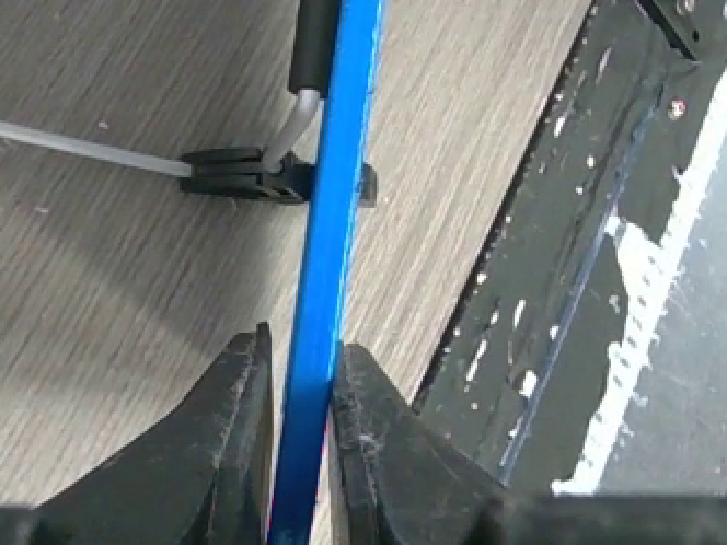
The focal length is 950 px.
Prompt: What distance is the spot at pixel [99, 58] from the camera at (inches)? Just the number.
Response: 11.8

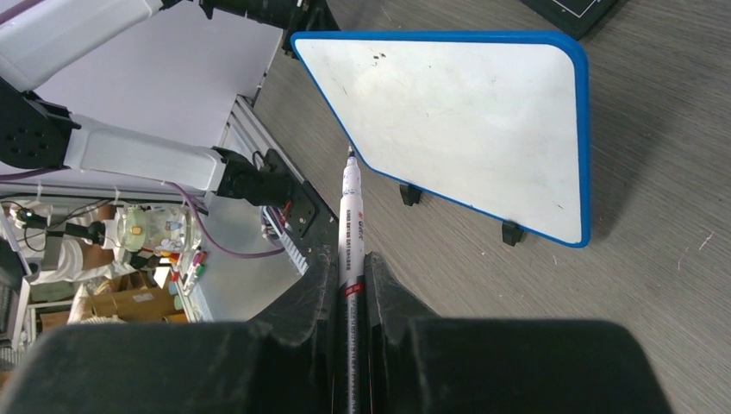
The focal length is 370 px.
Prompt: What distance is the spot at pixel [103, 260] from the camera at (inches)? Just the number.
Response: 64.0

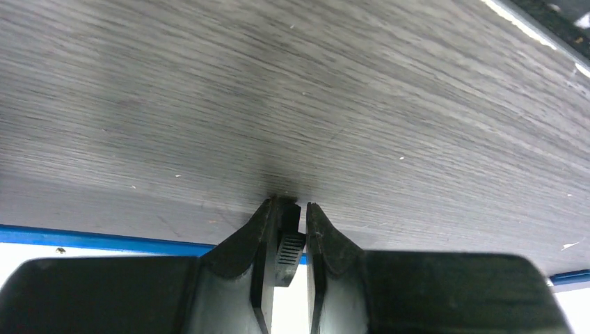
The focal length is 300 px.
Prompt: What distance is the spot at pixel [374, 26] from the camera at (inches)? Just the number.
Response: 2.9

